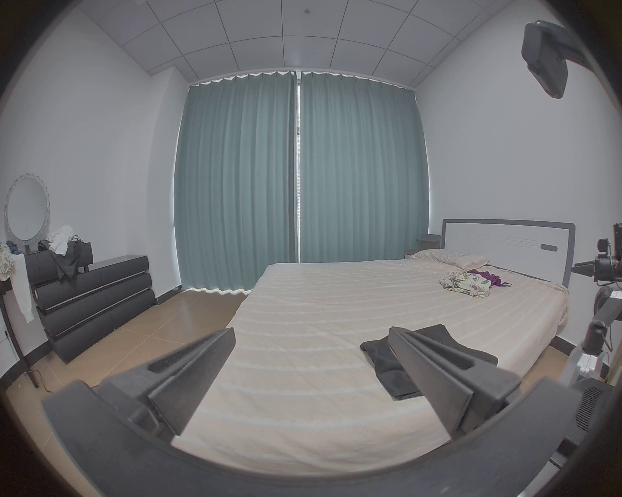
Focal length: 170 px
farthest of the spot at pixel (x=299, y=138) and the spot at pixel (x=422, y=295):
The spot at pixel (x=299, y=138).
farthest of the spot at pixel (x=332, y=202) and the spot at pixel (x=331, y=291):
The spot at pixel (x=332, y=202).
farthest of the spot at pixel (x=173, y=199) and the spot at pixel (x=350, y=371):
The spot at pixel (x=173, y=199).
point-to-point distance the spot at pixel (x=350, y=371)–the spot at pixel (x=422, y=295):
2.1 feet.
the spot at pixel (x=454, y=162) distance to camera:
4.7 feet.
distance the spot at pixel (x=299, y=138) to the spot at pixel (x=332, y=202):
2.8 feet.
